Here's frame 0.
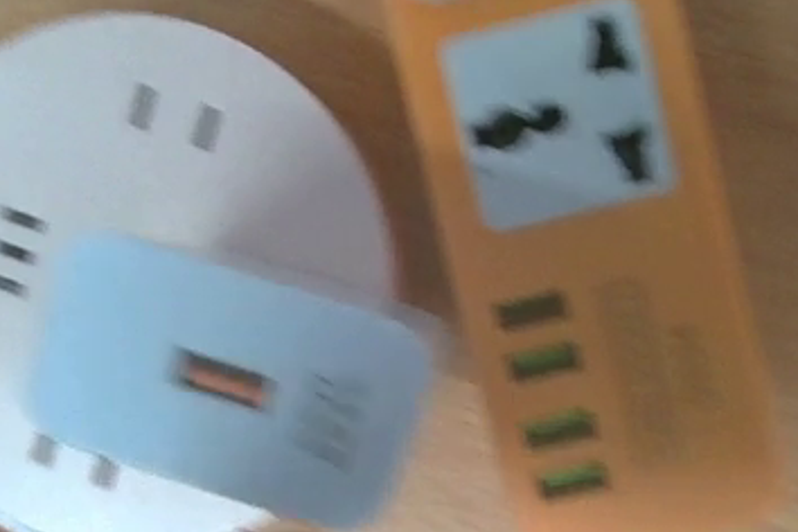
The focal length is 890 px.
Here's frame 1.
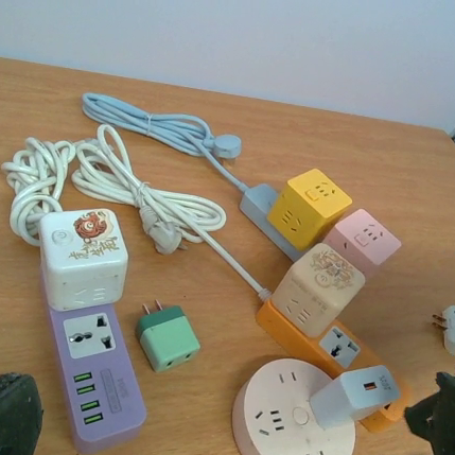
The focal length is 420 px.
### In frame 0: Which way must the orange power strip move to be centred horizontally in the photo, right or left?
left

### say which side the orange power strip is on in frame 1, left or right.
right

